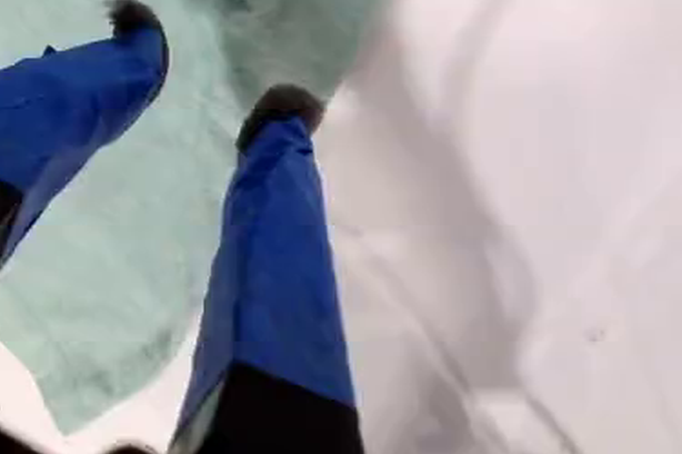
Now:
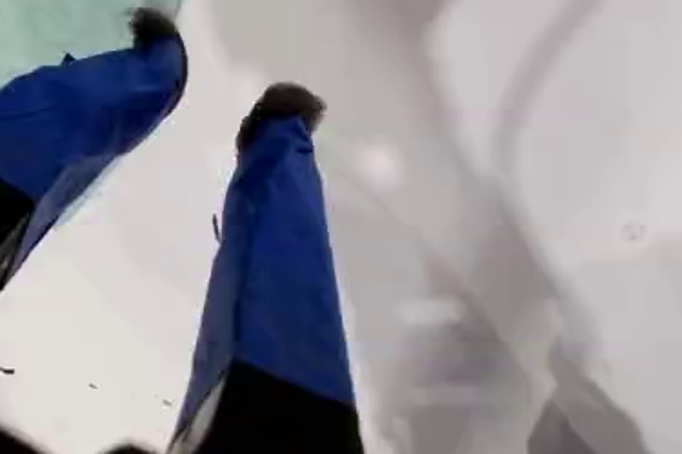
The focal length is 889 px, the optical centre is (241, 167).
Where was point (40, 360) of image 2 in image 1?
[23, 405]
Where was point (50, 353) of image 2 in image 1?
[32, 399]
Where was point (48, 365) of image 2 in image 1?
[30, 410]
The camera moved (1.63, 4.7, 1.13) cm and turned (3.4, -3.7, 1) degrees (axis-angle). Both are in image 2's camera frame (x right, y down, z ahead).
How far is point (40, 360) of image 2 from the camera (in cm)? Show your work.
Match in image 1: (23, 405)
Lens distortion: small
With the camera's turn undone = (23, 405) rotated by (-3.4, 3.7, -1) degrees = (84, 462)
Parallax in y = 462 − 360 = 102 px
Pixels from centre = 462 − 167 = 295 px
Depth = (focal length × move down − pixels from centre × move ahead) ÷ parallax = (889 × 4.7 − 295 × 1.13) ÷ 102 = (4178.3 − 333.35) ÷ 102 = 3844.95 ÷ 102 = 37.7 cm
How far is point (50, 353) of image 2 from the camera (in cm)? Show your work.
Match in image 1: (32, 399)
Lens distortion: small
With the camera's turn undone = (32, 399) rotated by (-3.4, 3.7, -1) degrees = (93, 456)
Parallax in y = 456 − 353 = 103 px
Pixels from centre = 456 − 167 = 289 px
Depth = (focal length × move down − pixels from centre × move ahead) ÷ parallax = (889 × 4.7 − 289 × 1.13) ÷ 103 = (4178.3 − 326.57) ÷ 103 = 3851.73 ÷ 103 = 37.4 cm
